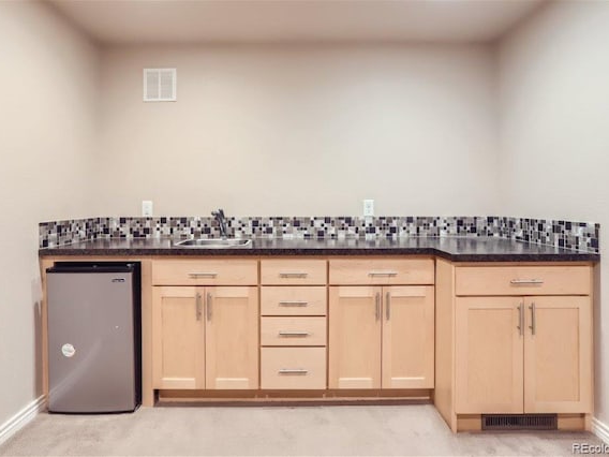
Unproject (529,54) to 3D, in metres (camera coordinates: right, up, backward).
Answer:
(1.35, 1.05, -2.63)

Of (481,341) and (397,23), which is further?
(397,23)

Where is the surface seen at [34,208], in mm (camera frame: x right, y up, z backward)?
(-1446, 106, -2293)

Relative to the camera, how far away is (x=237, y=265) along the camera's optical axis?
238 cm

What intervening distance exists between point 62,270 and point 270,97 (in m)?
1.72

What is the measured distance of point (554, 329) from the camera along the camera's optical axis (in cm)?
210

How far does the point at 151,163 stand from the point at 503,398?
8.42ft

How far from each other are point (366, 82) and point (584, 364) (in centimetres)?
211

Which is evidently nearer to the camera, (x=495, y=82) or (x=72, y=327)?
(x=72, y=327)

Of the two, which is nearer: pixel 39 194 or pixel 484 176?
pixel 39 194

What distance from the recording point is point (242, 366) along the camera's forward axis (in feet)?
7.88

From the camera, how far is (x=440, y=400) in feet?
7.69

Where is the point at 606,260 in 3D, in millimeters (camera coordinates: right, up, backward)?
(1402, -147, -2035)

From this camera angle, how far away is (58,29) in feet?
8.27

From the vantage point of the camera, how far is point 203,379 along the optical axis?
2.39 m

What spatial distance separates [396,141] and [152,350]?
207cm

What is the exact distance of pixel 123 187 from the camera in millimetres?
3015

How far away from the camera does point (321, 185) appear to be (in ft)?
9.93

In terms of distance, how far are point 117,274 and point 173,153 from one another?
1.07 m

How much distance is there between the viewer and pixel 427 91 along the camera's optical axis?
3.04 m

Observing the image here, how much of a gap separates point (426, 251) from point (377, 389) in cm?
85
